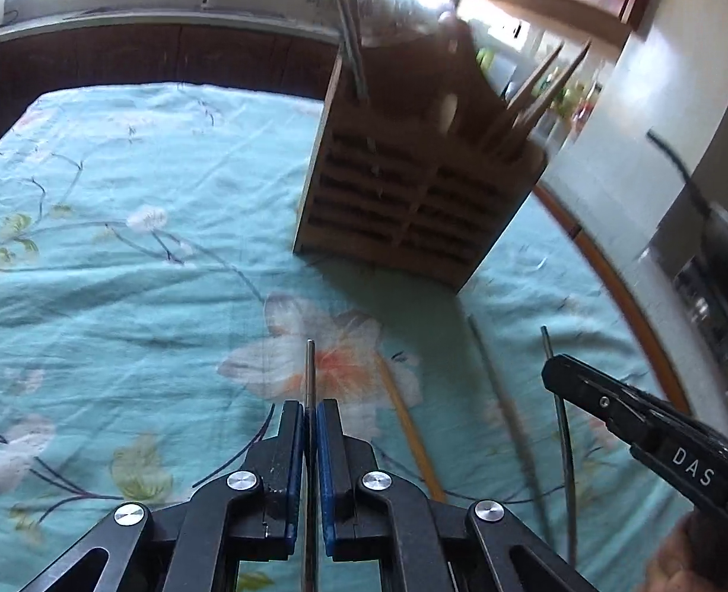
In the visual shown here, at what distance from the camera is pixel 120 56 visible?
2.562ft

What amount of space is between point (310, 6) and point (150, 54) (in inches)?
28.19

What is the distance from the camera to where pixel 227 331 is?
193mm

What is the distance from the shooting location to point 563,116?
2.933ft

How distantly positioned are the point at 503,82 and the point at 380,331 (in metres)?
1.280

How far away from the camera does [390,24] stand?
1.289 metres

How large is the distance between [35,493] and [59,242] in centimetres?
16.8

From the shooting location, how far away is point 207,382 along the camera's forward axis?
0.551 ft

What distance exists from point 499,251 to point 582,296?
0.134m

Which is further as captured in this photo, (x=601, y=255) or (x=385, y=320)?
(x=601, y=255)

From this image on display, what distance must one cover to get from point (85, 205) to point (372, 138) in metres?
0.216

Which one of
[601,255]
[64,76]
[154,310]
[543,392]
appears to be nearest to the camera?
[154,310]

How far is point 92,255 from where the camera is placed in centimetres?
18.8

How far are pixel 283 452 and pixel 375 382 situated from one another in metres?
0.127

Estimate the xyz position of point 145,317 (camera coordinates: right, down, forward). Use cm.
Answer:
(-12.1, 1.1, 17.8)

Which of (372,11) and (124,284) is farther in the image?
(372,11)

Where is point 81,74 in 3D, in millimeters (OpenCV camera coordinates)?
(-866, -754, 757)

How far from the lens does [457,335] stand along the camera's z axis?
0.262 m

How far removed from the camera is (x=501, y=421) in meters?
0.223

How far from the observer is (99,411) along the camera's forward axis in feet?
0.437

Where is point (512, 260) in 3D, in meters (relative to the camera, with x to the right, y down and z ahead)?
(0.164, -0.040, 0.377)

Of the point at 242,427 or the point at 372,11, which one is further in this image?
the point at 372,11

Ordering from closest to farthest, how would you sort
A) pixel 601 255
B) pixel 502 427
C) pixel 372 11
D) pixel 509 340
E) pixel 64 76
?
pixel 502 427
pixel 509 340
pixel 601 255
pixel 64 76
pixel 372 11
